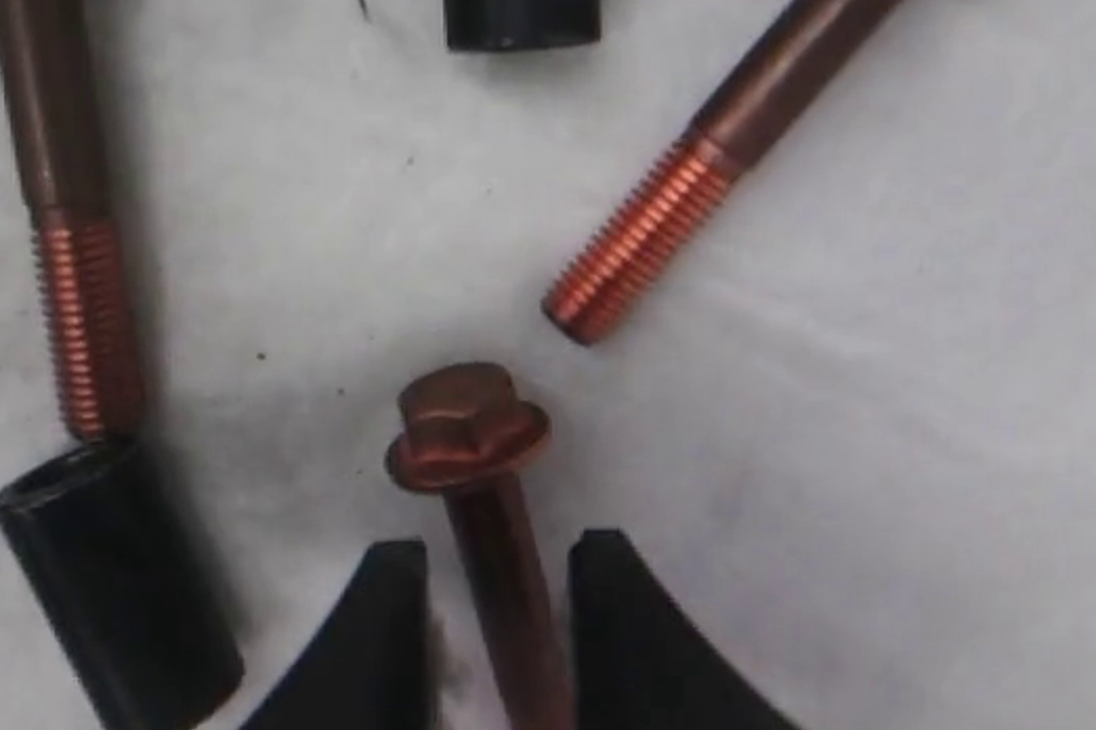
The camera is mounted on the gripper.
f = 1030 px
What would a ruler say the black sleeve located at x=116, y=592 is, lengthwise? 3.8 cm
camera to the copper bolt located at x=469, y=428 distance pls 12.6 cm
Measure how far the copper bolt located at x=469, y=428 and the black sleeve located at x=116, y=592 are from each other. 4.7 cm
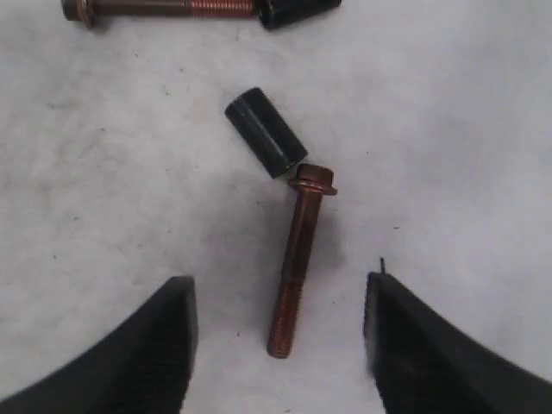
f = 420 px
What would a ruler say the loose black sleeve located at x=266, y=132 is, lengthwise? 3.4 cm
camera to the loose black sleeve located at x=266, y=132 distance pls 16.1 cm
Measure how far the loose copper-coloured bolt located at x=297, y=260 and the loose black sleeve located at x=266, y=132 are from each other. 5.1 cm
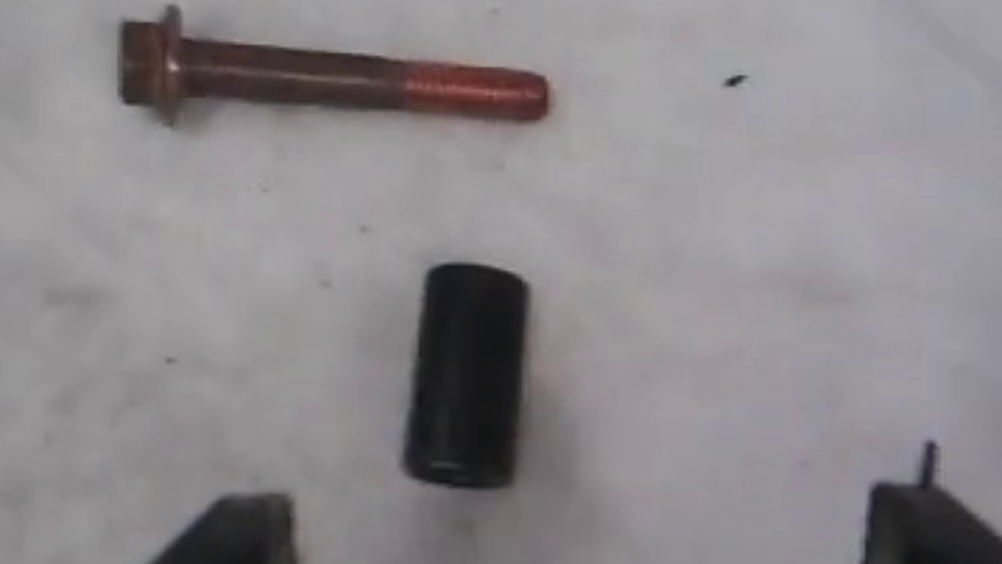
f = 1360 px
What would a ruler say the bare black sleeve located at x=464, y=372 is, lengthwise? 3.6 cm
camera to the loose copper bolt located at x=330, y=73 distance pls 23.4 cm
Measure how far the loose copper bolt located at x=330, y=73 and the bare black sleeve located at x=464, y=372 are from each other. 5.8 cm
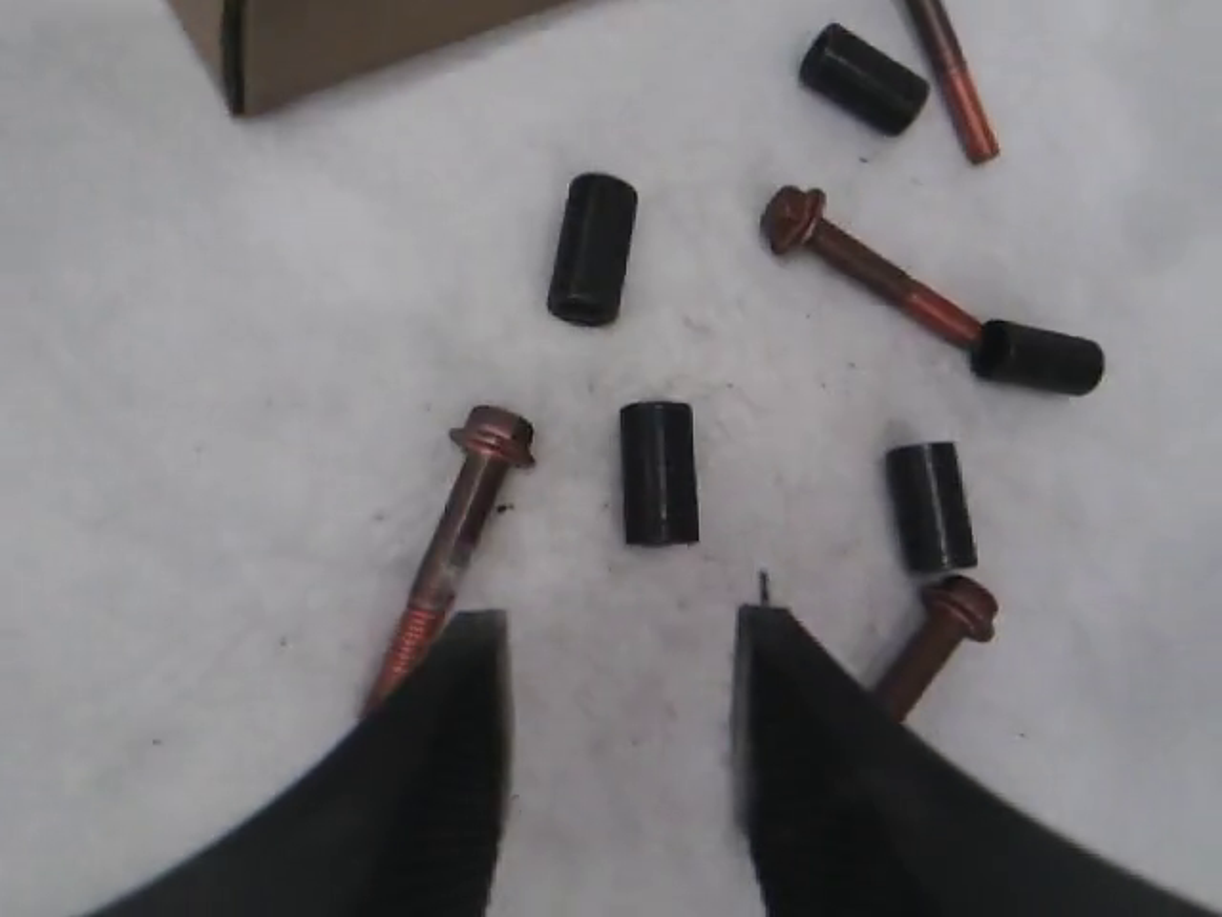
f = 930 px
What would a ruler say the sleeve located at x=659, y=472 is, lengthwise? 3.4 cm
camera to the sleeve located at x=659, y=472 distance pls 21.9 cm
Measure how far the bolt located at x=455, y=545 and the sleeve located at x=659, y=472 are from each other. 5.0 cm
